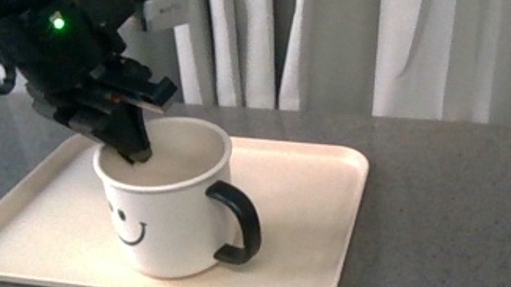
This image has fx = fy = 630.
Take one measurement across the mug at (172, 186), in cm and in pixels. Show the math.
Physical size ≈ 12.2 cm
Opposite edges: (150, 123), (203, 270)
Size in pixels = √((203 − 150)² + (270 − 123)²) = 156 px
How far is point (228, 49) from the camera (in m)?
0.674
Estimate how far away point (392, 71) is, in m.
0.654
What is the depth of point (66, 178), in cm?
59.2
